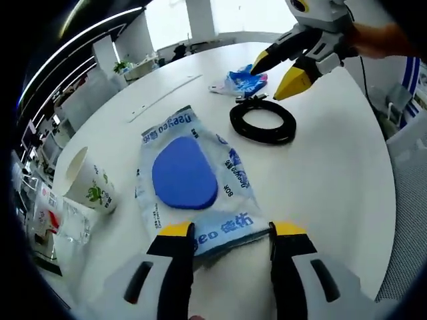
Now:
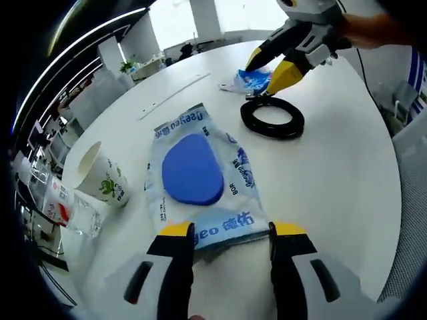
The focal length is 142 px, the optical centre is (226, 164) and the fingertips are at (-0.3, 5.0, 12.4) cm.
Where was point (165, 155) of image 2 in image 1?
[154, 159]
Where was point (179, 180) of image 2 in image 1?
[170, 184]
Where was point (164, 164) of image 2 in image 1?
[154, 169]
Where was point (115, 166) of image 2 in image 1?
[101, 172]
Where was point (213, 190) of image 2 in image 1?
[207, 193]
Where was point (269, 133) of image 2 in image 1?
[259, 138]
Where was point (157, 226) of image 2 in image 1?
[151, 234]
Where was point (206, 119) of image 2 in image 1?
[194, 121]
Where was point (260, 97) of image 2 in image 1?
[251, 99]
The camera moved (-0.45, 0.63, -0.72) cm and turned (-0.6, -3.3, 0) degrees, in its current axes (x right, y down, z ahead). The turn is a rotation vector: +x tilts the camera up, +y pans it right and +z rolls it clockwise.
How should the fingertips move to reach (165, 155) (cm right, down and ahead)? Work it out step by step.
In image 1: (154, 159)
Lens distortion: small
Without the rotation = (154, 159) rotated by (0.6, 3.3, 0) degrees = (164, 158)
Parallax in y = 158 − 155 = 3 px, too small to triangulate
Depth by eye ≈ 19.4 cm
Right of the camera ≈ -9.1 cm
Down from the camera ≈ -1.4 cm
Offset = (right, down, depth) − fingertips = (-9.1, -1.4, 19.4) − (-0.3, 5.0, 12.4) = (-8.8, -6.4, 7.0) cm
Between the fingers? no
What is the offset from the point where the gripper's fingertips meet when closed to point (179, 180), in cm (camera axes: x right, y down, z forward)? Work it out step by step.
In image 1: (170, 184)
Lens distortion: small
Without the rotation = (170, 184) rotated by (0.6, 3.3, 0) degrees = (179, 182)
Parallax in y = 182 − 180 = 2 px, too small to triangulate
Depth by eye ≈ 16.0 cm
Right of the camera ≈ -5.6 cm
Down from the camera ≈ 1.9 cm
Offset = (right, down, depth) − fingertips = (-5.6, 1.9, 16.0) − (-0.3, 5.0, 12.4) = (-5.3, -3.1, 3.6) cm
Between the fingers? no
